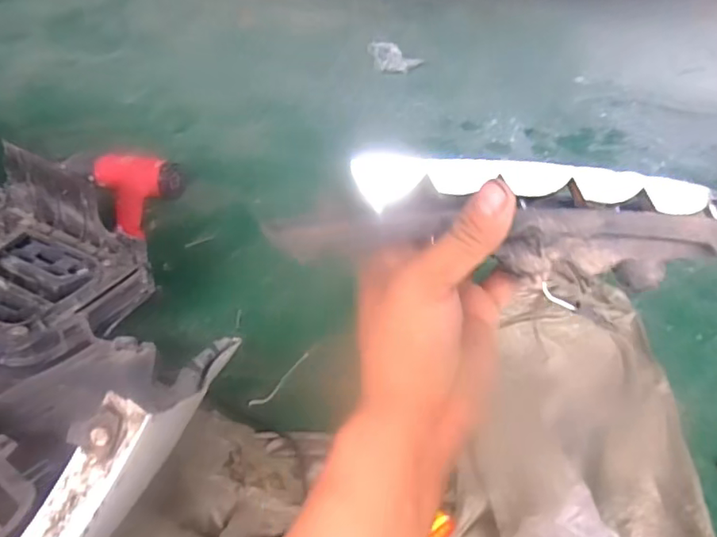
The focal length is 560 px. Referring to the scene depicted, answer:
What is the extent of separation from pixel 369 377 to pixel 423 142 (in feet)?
3.40

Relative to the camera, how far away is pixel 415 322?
0.810 feet

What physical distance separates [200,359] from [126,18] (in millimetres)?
1476

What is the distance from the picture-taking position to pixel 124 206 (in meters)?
1.01

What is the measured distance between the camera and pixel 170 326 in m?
0.91

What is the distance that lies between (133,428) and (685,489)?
0.66m

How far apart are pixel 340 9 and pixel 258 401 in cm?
142.8

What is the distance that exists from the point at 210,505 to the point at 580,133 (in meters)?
1.12

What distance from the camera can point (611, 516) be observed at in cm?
66.4

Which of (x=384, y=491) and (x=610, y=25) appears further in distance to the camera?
(x=610, y=25)

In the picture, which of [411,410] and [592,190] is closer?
[411,410]

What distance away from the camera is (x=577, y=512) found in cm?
60.4

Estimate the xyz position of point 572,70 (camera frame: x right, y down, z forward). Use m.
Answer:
(0.577, -0.536, 1.498)

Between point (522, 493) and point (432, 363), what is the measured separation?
1.685ft

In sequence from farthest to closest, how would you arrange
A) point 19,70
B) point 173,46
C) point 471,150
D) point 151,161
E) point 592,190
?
point 173,46
point 19,70
point 471,150
point 151,161
point 592,190

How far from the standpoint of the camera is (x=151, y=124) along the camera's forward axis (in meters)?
1.19

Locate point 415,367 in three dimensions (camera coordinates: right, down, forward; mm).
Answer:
(25, 44, 247)

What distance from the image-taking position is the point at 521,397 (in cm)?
75.0

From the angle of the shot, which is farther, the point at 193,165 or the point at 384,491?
the point at 193,165

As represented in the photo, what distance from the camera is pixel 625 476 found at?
69.4cm

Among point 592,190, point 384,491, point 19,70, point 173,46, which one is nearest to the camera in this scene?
point 384,491

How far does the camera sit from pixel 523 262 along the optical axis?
28.0 centimetres

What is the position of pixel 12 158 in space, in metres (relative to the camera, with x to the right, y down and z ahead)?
(-0.544, -0.174, 0.894)
